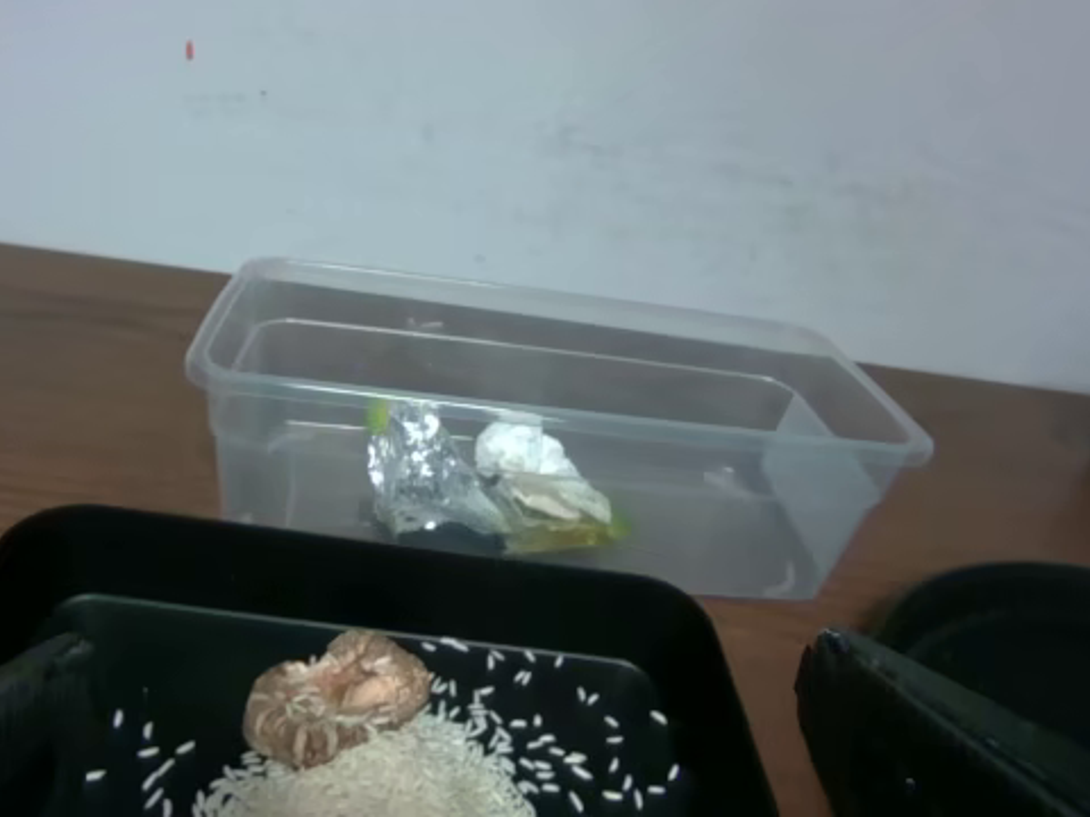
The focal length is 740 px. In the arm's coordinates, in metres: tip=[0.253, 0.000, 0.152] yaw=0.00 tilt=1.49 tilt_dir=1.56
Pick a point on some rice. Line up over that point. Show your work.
Rice: at (403, 781)
Where the gripper would land: below the image
Gap right in the image ≈ 0.009 m
Gap up in the image ≈ 0.082 m
Image right, in the arm's axes = (cos(yaw), sin(yaw)) = (cos(0.00), sin(0.00)) = (1.000, 0.000)
Image up, in the arm's axes = (-sin(yaw), cos(yaw)) = (0.000, 1.000)
Move = gap right × image right + gap up × image up = 0.009 × (1.000, 0.000) + 0.082 × (0.000, 1.000) = (0.009, 0.082) m
New position = tip + move = (0.253, 0.000) + (0.009, 0.082) = (0.262, 0.082) m
Length of the move = √(0.009² + 0.082²) = 0.082 m
Lined up before moving (within 0.02 m)? 0.082 ≥ 0.02, so no
